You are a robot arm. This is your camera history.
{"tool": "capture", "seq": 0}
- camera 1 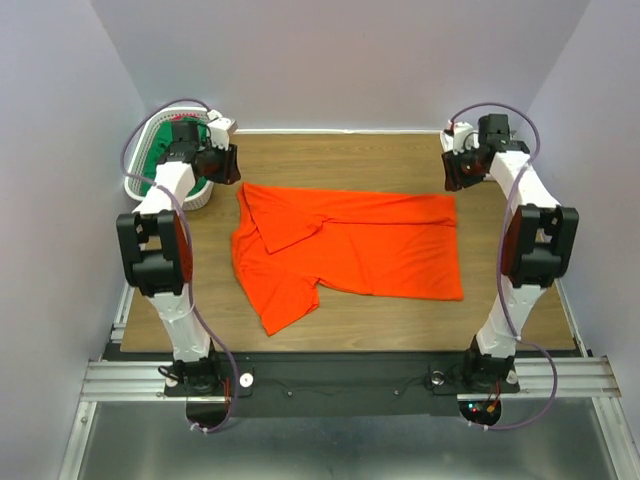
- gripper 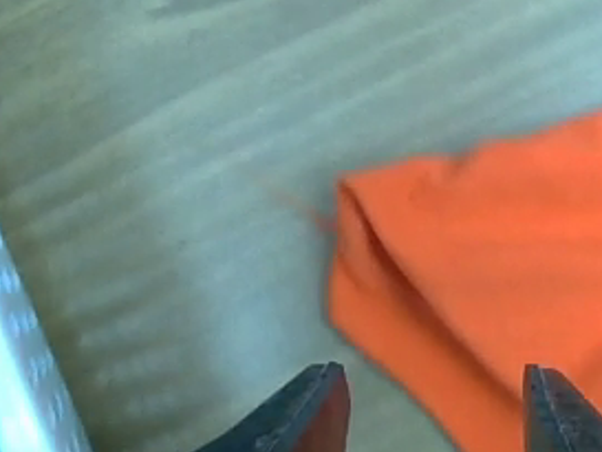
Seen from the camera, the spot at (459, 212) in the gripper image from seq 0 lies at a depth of 0.244m.
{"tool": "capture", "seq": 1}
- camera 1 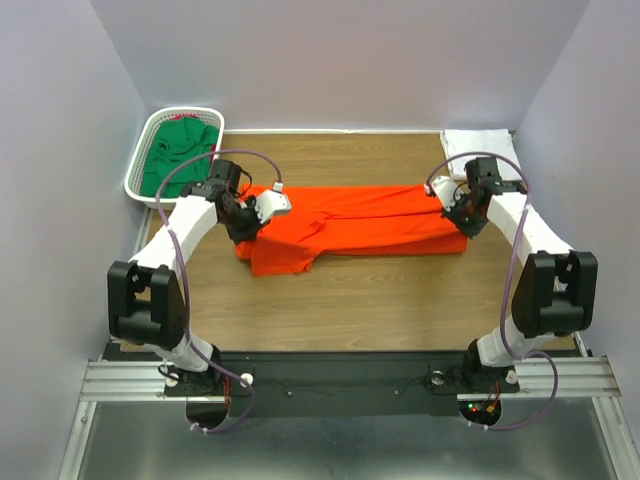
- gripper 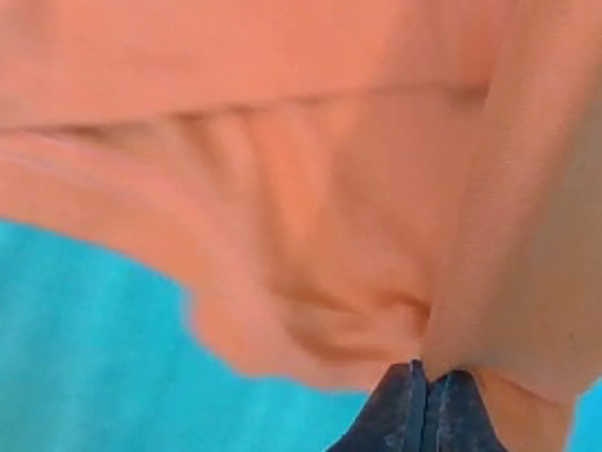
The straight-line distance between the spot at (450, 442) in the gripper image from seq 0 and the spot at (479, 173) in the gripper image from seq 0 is 0.079m.
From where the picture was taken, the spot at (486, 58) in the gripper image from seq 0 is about 0.249m away.
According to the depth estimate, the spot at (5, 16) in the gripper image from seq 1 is 0.238m from the camera.
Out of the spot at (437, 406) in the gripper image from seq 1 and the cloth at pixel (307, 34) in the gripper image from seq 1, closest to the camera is the spot at (437, 406) in the gripper image from seq 1.
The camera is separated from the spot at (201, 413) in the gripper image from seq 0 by 0.252m.
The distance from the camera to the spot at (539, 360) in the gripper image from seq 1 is 0.226m.
